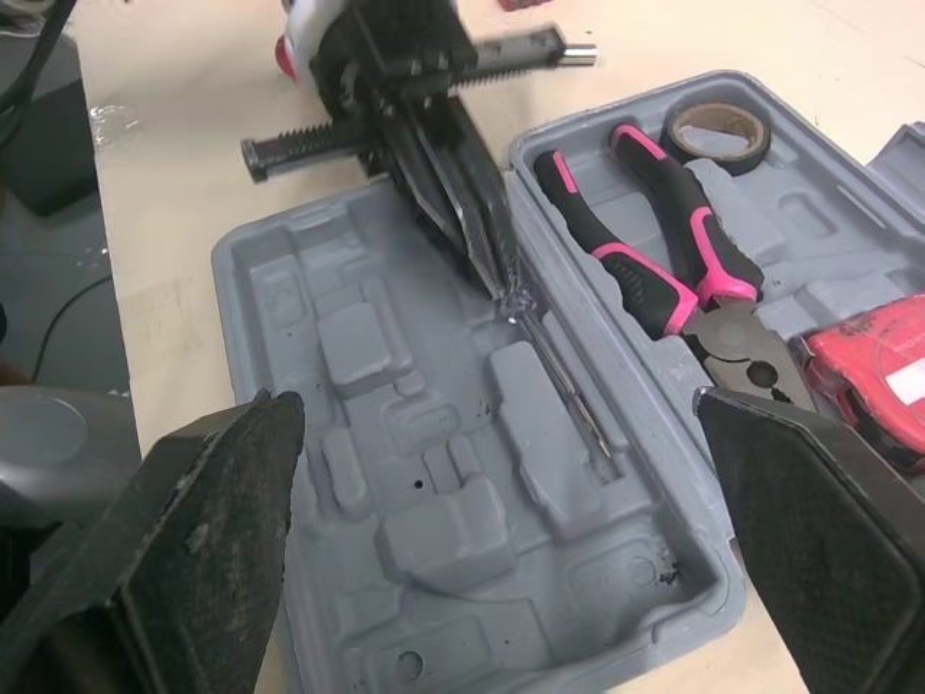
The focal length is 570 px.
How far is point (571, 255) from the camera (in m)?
0.21
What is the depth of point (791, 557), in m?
0.07
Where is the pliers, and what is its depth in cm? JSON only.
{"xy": [746, 357], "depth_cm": 17.9}
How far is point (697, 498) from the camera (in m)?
0.15
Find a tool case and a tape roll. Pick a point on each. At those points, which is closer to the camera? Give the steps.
Tool case: pixel (473, 553), depth ≈ 15.7 cm
Tape roll: pixel (717, 130), depth ≈ 24.5 cm
Depths: 15.7 < 24.5
Closer: tool case
